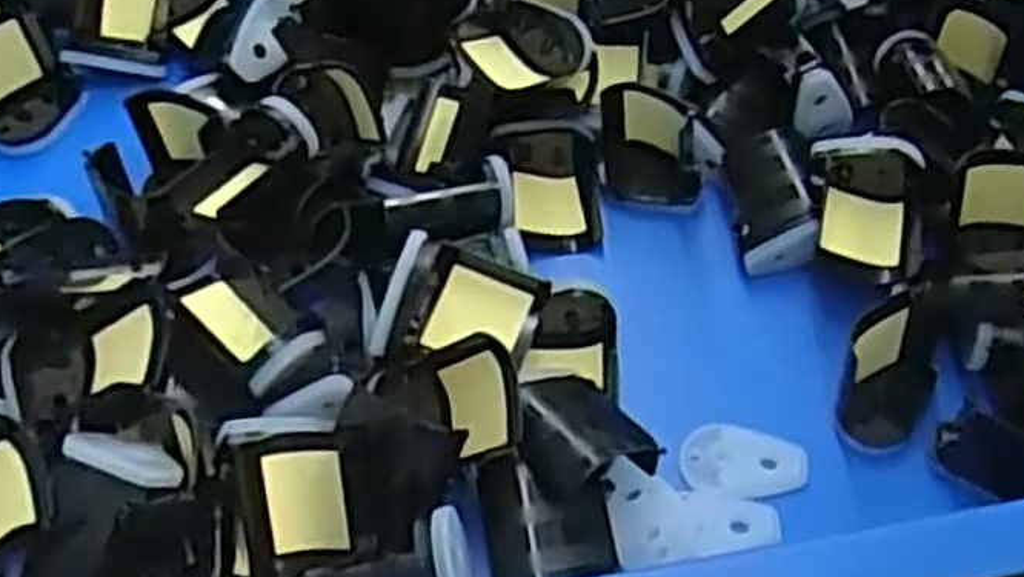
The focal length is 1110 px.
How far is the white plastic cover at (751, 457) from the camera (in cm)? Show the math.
Edges: (678, 450), (808, 474)
Real span ≈ 3.7 cm
Span in the image = √((808 - 678)² + (474 - 450)²) = 132 px
Depth = focal length · real span / span in the image = 1110 · 3.7 / 132 = 31.1 cm
